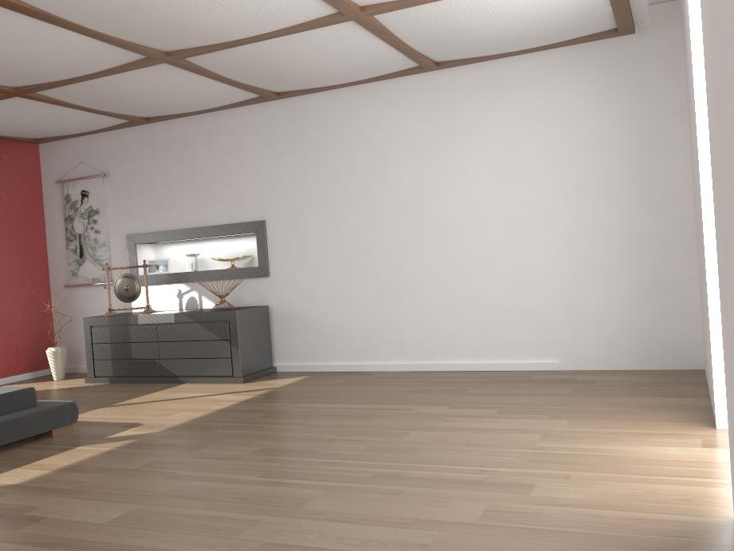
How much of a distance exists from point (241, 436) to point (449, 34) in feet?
9.13

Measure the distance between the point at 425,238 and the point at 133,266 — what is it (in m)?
2.78

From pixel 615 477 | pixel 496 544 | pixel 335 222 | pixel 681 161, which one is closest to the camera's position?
pixel 496 544

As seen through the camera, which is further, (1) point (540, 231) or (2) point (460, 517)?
(1) point (540, 231)

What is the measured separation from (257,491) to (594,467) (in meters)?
1.41

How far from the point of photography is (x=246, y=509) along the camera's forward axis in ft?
9.05

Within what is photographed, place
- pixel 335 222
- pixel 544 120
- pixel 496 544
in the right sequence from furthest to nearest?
pixel 335 222
pixel 544 120
pixel 496 544

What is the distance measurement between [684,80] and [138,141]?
192 inches

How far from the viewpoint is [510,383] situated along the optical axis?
4.96 meters

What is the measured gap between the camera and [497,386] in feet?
16.1

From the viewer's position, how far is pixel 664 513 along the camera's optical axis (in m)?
2.40

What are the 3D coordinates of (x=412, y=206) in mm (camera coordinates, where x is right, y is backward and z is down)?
(372, -5788, -568)

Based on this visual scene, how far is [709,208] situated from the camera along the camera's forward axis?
3.38m

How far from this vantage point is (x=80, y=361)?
7347mm

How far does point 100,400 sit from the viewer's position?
18.1ft

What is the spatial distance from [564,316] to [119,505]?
3.54 meters

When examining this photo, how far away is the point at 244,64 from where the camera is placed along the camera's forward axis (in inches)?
192

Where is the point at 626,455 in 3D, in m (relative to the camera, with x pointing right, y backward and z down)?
(1.13, -3.09, 0.79)

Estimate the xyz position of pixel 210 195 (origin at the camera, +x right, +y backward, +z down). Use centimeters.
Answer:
(-146, -659, -74)

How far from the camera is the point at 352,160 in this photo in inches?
236

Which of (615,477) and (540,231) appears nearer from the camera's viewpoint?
(615,477)

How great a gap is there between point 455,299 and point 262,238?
1862mm

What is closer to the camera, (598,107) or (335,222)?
(598,107)
